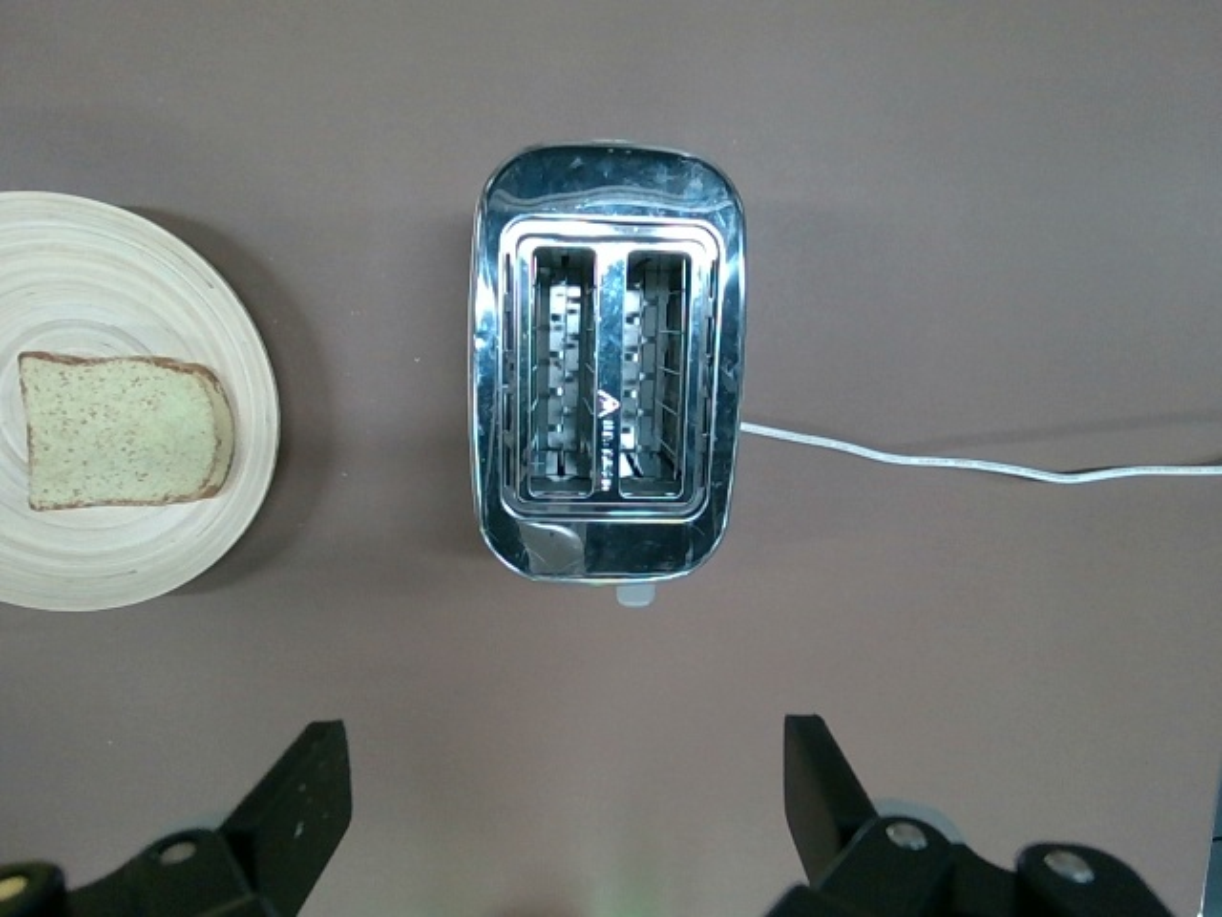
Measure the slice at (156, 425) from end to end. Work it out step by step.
Real span ≈ 14.9 cm
Edges: (27, 431), (232, 423)
Span in pixels = sqrt((232 - 27)^2 + (431 - 423)^2) = 205 px
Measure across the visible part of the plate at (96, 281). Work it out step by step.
Real span ≈ 28.6 cm
Edges: (139, 216), (139, 600)
Span in pixels = 600 - 216 = 384 px
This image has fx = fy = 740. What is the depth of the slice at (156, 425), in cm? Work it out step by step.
Depth = focal length * real span / span in pixels = 740 * 14.9 / 205 = 53.8 cm
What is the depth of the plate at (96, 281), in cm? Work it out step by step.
Depth = focal length * real span / span in pixels = 740 * 28.6 / 384 = 55.1 cm
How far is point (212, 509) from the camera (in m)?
0.564
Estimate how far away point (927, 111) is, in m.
0.574
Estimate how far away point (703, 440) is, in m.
0.433
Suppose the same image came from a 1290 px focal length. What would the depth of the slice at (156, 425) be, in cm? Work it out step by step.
Depth = focal length * real span / span in pixels = 1290 * 14.9 / 205 = 93.8 cm
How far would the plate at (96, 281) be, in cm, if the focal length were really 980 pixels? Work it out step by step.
Depth = focal length * real span / span in pixels = 980 * 28.6 / 384 = 73.0 cm
